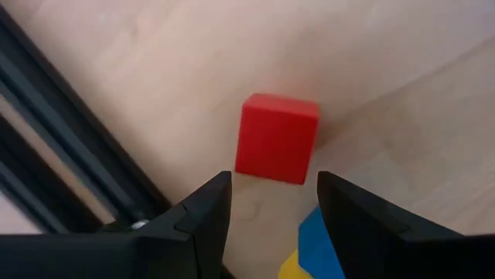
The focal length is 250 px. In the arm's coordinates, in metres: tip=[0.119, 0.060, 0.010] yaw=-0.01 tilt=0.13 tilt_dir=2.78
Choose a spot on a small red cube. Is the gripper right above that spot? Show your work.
Small red cube: at (278, 138)
Going straight down, the gripper lands at: (274, 164)
Offset right in the picture: about 0.002 m
Offset up in the picture: about 0.024 m
Picture right, in the arm's axes = (cos(yaw), sin(yaw)) = (cos(-0.01), sin(-0.01)) = (1.000, -0.010)
Picture up, in the arm's axes = (-sin(yaw), cos(yaw)) = (0.010, 1.000)
Move = offset right * picture right + offset up * picture up = 0.002 * (1.000, -0.010) + 0.024 * (0.010, 1.000) = (0.002, 0.024) m
New position = tip + move = (0.119, 0.060) + (0.002, 0.024) = (0.121, 0.084) m
Length of the move = sqrt(0.002^2 + 0.024^2) = 0.024 m
Lined up (within 0.02 m)? 0.024 >= 0.02, so no
